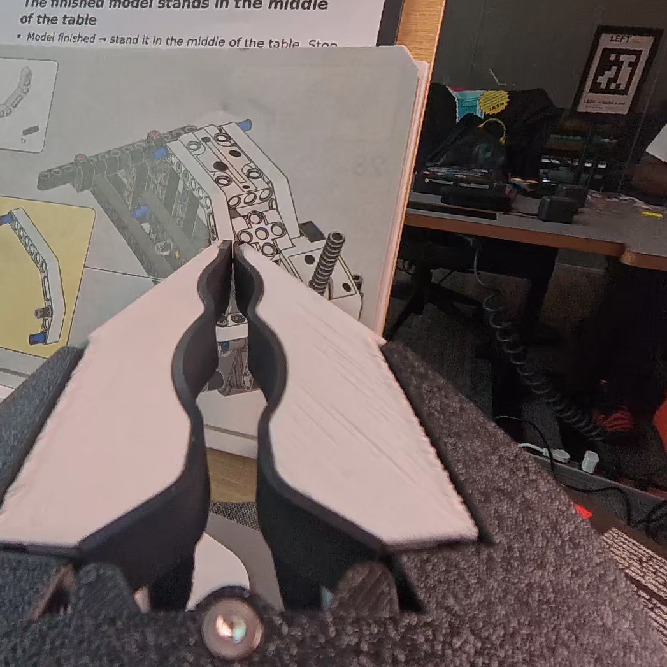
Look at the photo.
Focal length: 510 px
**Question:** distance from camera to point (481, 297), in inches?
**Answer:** ~99 in.

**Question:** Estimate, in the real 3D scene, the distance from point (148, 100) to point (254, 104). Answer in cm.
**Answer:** ~4 cm.

